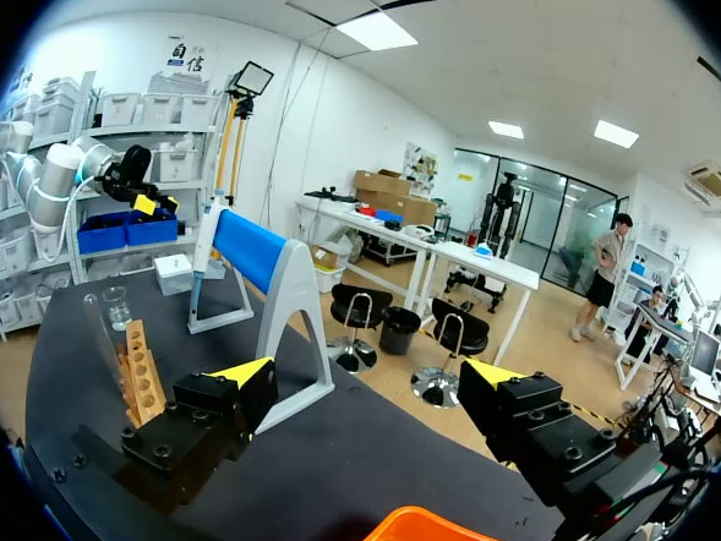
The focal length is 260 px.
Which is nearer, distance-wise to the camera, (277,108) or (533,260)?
(277,108)

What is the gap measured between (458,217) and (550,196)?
2.261 m

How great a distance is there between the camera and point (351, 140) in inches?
123.66

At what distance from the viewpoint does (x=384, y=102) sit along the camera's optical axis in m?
3.286

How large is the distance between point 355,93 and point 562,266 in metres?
5.036

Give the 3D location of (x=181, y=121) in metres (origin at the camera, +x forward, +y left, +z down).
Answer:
(1.280, 1.285, -1.053)

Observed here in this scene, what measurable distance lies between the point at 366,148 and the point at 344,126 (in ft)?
1.773

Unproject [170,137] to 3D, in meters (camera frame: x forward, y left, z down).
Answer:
(1.399, 1.484, -1.025)

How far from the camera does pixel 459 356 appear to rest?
1820 millimetres

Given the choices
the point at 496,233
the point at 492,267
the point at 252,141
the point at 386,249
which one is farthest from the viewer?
the point at 386,249

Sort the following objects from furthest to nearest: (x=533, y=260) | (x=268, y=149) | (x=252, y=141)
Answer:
(x=533, y=260) > (x=268, y=149) > (x=252, y=141)

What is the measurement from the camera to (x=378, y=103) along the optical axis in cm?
320.9

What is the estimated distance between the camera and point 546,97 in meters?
1.894

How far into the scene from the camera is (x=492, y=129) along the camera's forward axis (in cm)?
386.7

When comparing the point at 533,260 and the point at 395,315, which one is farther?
the point at 533,260

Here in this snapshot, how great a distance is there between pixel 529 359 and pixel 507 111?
336.6 cm

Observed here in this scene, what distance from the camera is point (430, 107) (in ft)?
12.258

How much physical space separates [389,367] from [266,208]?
2.056m

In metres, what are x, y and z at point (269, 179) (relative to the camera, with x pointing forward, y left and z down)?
(2.504, 0.965, -0.963)

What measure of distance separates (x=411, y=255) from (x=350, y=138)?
1.937m

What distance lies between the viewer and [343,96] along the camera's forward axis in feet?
8.986

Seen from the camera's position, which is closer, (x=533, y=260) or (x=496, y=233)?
(x=496, y=233)

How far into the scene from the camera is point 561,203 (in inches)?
156.78
